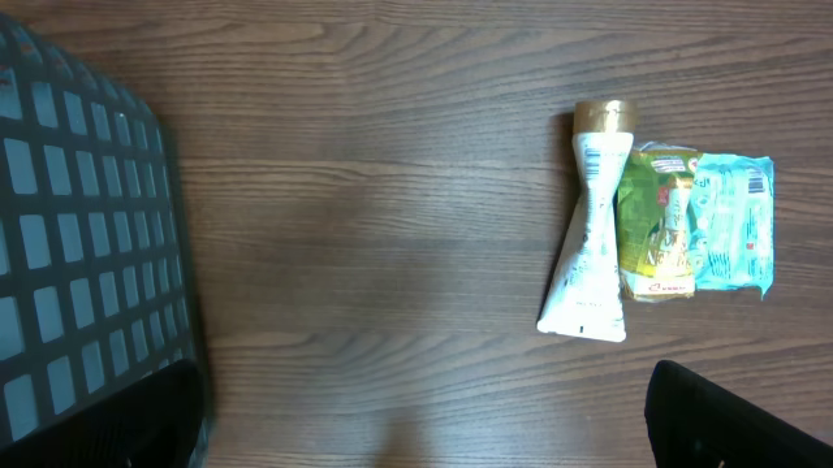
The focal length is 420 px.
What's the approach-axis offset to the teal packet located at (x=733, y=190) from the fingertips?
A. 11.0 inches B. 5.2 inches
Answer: A
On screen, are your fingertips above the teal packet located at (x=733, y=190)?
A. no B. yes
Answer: A
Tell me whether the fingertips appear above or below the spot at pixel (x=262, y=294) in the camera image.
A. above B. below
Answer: B
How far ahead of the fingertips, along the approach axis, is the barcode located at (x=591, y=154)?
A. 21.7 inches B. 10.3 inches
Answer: B
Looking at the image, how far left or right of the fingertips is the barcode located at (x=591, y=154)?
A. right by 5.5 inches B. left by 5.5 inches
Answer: A
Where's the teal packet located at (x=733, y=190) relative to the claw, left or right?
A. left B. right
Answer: B
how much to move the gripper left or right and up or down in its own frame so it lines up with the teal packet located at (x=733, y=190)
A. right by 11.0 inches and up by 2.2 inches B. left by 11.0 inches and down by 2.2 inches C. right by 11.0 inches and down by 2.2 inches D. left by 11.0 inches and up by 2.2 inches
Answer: C
